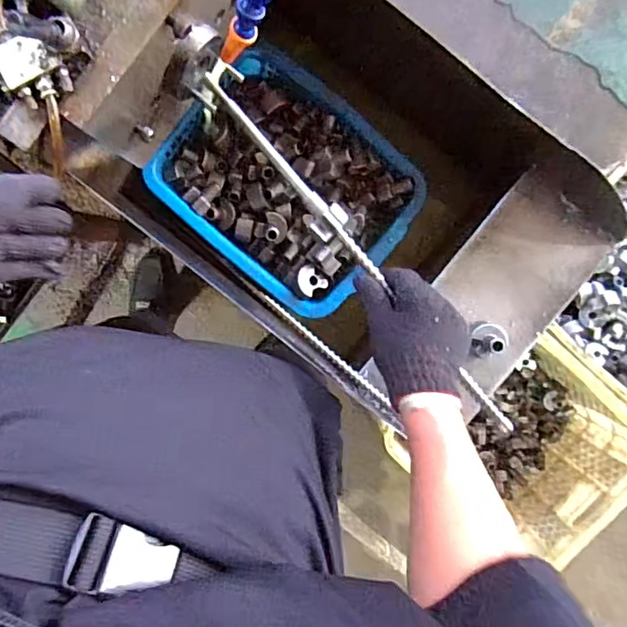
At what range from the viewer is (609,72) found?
128.8 centimetres

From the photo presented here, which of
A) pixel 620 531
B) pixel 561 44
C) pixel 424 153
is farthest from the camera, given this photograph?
pixel 620 531

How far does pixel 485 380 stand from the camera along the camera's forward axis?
0.652 m

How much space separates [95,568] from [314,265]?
19.69 inches

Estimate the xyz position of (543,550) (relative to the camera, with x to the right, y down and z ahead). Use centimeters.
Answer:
(42.4, 43.9, 100.6)

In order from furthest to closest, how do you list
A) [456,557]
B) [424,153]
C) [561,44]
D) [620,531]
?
[620,531], [561,44], [424,153], [456,557]

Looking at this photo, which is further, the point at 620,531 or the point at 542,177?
the point at 620,531

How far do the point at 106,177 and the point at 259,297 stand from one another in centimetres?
25.7

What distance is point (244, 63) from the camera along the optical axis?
2.246 ft

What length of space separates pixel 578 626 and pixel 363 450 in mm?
1099

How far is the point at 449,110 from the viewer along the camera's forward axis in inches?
28.58

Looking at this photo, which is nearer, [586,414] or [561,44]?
[586,414]

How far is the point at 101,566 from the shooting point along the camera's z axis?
0.245m

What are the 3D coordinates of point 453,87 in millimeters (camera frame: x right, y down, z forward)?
(189, -310, 713)

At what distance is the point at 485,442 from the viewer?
109.3cm

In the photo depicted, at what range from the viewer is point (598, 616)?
1.462 m

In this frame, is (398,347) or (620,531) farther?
(620,531)

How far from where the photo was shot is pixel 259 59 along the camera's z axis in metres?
0.684

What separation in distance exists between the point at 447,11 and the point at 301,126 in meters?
0.852

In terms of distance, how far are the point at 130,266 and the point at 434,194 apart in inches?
32.44

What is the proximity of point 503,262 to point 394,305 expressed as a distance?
210mm

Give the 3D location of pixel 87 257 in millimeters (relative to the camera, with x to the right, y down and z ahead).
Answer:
(-583, -146, 1293)

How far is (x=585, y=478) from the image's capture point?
1048 mm
